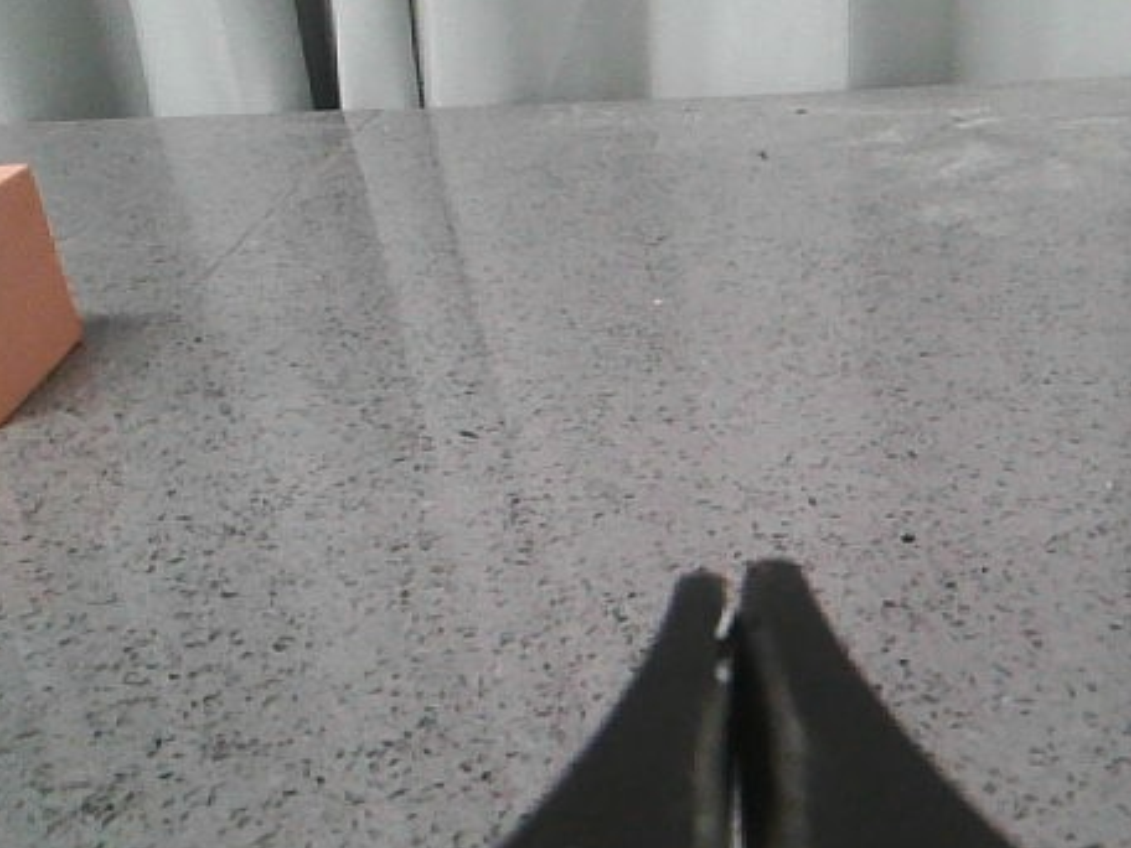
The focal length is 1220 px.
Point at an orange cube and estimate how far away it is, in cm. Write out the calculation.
Pixel: (11, 311)
Endpoints: (14, 167), (14, 410)
Size in the image = 410 − 167 = 243 px
Physical size ≈ 7.2 cm
Depth = focal length × physical size ÷ size in the image = 1220 × 7.2 ÷ 243 = 36.1 cm
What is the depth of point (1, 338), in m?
0.351
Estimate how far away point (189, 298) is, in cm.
43.1
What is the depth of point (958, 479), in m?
0.301
